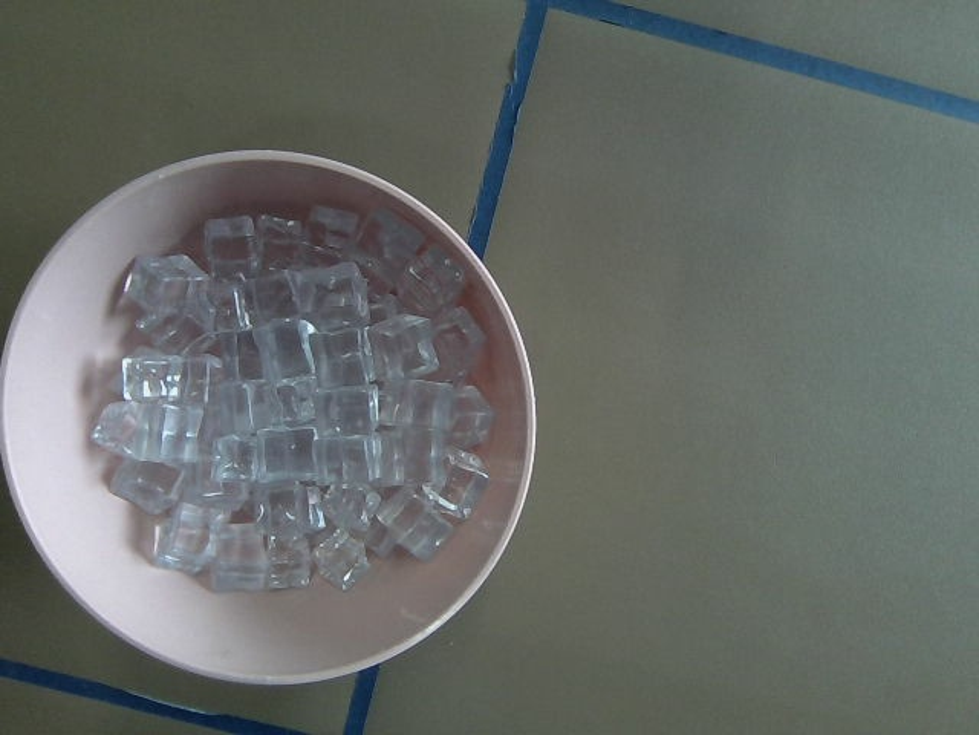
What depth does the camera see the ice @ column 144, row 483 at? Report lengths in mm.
308 mm.
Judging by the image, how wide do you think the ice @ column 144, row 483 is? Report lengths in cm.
Approximately 3.0 cm.
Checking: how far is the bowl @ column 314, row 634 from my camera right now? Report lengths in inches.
The camera is 11.9 in from the bowl @ column 314, row 634.
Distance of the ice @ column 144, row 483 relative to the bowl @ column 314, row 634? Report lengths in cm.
9.9 cm or so.
